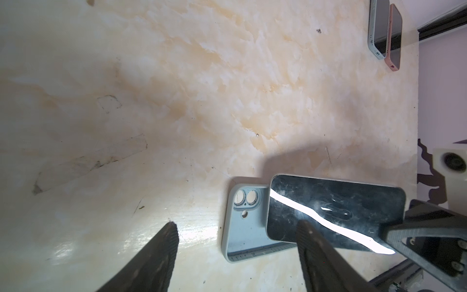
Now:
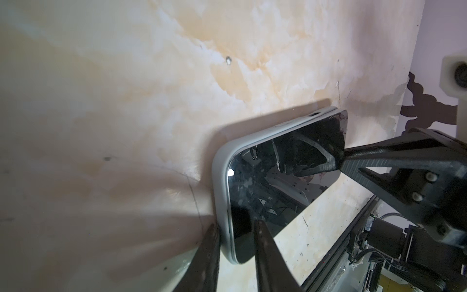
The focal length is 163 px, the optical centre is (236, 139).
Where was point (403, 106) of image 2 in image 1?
[419, 175]
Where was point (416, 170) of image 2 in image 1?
moved
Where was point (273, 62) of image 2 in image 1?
[279, 136]
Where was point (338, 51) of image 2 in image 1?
[323, 129]
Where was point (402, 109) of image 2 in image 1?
[419, 177]
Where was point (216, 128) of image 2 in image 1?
[250, 163]
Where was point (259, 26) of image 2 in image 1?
[272, 121]
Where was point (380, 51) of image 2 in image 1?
[367, 128]
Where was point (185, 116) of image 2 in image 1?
[238, 156]
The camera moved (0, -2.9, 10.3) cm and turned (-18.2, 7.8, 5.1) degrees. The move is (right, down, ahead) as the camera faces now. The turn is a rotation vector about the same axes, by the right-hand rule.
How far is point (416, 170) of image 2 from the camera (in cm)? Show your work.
In image 1: it moved, so can't triangulate
Depth by eye: about 14.6 cm
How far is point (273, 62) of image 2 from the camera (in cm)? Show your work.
In image 1: (279, 136)
Lens distortion: small, but non-square pixels can throw off triangulation
Depth by eye: about 10.5 cm
